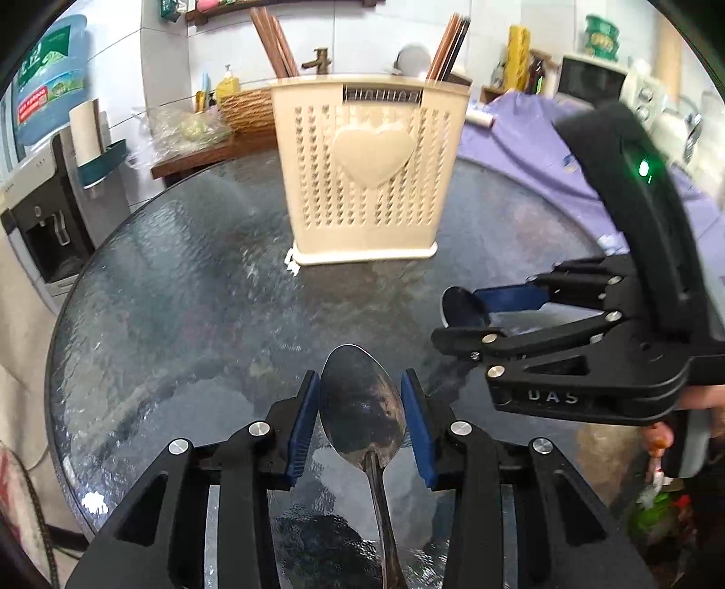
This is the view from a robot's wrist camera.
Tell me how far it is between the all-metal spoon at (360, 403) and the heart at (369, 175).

15.6 cm.

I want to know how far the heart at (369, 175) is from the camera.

18.8 cm.

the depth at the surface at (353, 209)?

21.1 cm.

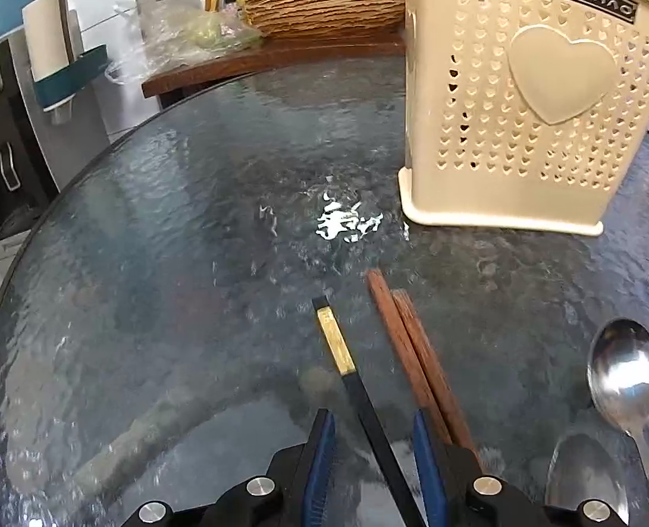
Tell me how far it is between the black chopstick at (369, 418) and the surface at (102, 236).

22.9 cm.

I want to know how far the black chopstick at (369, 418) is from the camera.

12.6 cm.

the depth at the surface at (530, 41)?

11.8 cm.

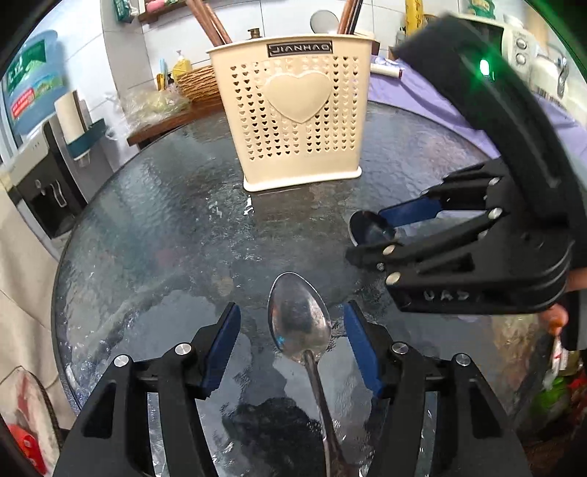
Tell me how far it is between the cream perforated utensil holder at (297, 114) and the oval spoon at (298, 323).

17.1 cm.

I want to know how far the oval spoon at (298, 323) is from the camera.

13.2 cm.

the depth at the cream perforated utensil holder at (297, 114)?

17.6 cm.

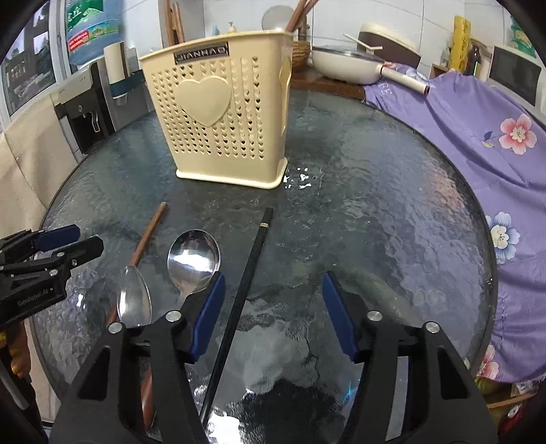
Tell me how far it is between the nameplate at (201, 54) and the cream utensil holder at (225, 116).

6.3 cm.

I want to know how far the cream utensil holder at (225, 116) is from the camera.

16.8 cm.

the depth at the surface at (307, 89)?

51.9 cm.

